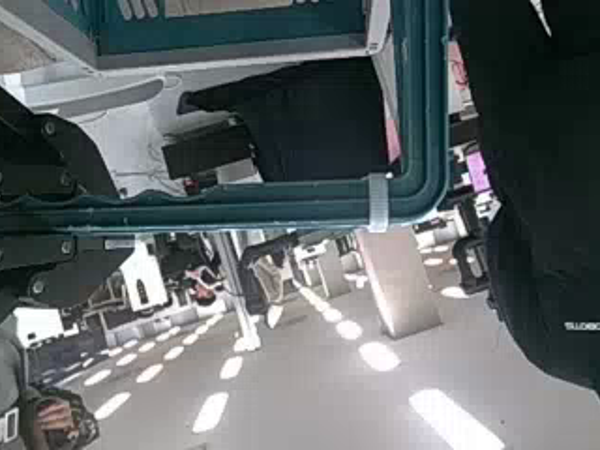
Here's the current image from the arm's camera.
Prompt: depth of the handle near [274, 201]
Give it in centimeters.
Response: About 15.4 cm.

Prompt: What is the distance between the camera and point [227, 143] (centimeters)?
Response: About 266.4 cm.

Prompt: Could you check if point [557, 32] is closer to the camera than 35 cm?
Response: No.

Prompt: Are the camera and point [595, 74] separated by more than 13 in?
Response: Yes.

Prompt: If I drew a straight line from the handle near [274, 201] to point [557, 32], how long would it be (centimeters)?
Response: About 96.6 cm.

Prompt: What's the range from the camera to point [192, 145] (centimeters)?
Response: About 262.2 cm.

